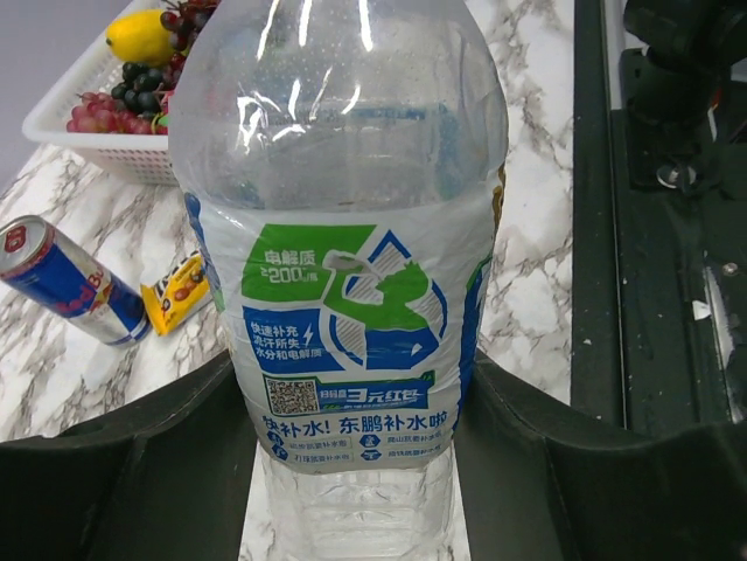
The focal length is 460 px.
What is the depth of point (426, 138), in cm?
7.4
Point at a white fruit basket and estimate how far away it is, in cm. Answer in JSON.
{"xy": [138, 158], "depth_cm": 47.1}
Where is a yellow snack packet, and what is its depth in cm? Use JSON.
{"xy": [180, 295], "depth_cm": 41.5}
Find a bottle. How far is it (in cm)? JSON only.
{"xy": [339, 134], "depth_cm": 7.1}
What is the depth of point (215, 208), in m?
0.076
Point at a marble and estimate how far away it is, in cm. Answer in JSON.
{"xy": [61, 379], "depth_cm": 42.2}
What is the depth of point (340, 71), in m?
0.073
